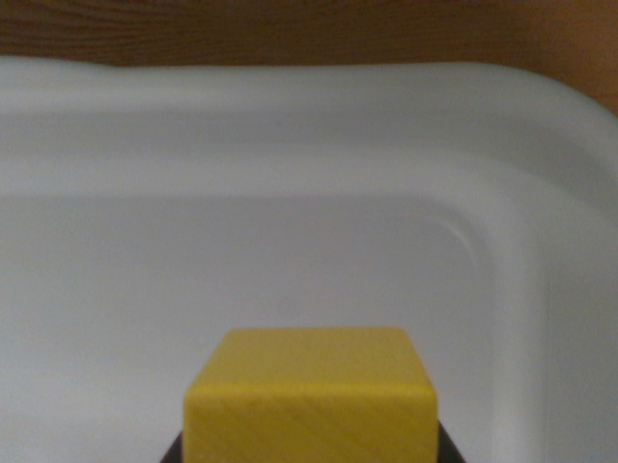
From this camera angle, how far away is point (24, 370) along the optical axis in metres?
0.36

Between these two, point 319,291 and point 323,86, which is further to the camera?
point 319,291

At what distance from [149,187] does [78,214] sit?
0.04m

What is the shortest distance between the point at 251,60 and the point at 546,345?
23.7 centimetres

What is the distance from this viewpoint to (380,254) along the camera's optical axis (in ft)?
1.11

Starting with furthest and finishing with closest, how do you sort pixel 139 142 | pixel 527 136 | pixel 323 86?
pixel 139 142
pixel 527 136
pixel 323 86

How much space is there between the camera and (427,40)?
0.34 m

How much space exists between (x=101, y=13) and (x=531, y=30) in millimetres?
250

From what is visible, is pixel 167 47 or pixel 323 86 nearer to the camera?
pixel 323 86

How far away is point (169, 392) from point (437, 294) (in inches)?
6.67

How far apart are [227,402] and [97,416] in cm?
29.8

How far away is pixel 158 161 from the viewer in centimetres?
34.1

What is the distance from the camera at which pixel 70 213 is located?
1.141 ft

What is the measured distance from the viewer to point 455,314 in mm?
339

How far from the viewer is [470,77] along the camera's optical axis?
227mm

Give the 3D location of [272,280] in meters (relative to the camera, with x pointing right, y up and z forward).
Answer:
(-0.024, -0.025, 0.344)

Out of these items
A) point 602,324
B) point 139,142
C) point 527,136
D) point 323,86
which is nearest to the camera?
point 323,86

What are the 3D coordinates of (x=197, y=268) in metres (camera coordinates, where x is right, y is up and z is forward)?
(-0.068, -0.018, 0.346)

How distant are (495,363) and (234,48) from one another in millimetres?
239

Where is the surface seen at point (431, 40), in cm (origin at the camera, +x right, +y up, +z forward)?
(6.7, 11.3, 34.0)

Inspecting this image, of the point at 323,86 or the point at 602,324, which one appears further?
the point at 602,324

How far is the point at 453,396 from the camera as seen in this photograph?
0.34 metres

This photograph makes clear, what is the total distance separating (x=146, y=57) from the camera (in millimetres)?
359
